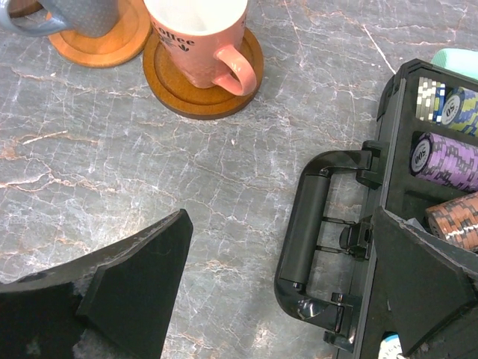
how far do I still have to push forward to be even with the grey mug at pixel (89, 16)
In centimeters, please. Close to 19.1cm.
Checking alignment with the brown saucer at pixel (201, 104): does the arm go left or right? Easy: left.
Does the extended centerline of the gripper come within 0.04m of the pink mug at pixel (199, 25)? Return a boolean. false
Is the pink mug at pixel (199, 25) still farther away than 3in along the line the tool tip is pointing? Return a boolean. true
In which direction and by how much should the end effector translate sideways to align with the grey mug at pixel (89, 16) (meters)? From here, 0.160m to the left.
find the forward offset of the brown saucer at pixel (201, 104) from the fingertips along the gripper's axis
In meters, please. About 0.152m along the axis.
